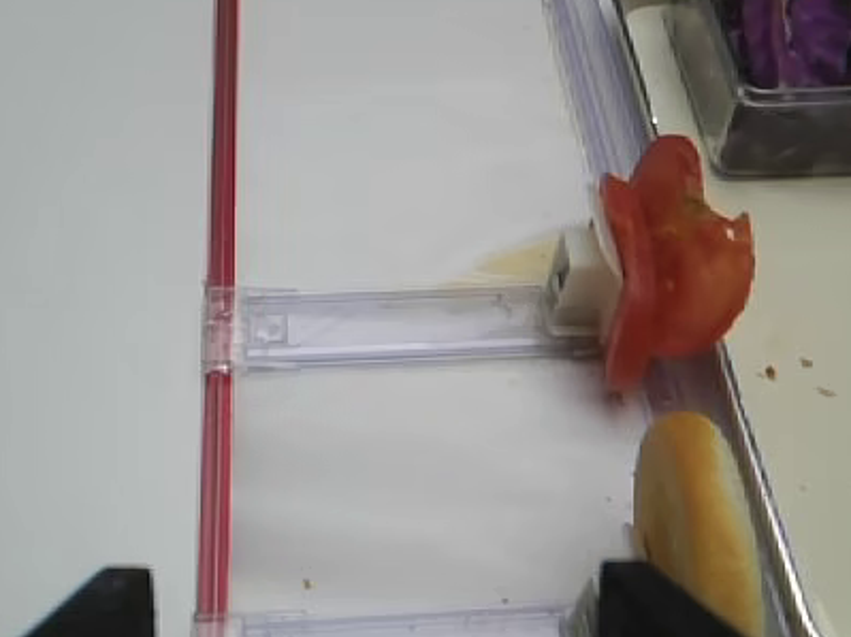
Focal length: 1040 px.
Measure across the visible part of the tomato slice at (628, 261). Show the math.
Real size ~ 7.6 cm
Edge pixels: (627, 183), (632, 386)
Size in the image = sqrt((632 - 627)**2 + (386 - 183)**2) = 203 px
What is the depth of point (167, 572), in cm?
35.3
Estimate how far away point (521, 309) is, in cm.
41.6
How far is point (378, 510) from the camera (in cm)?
36.6
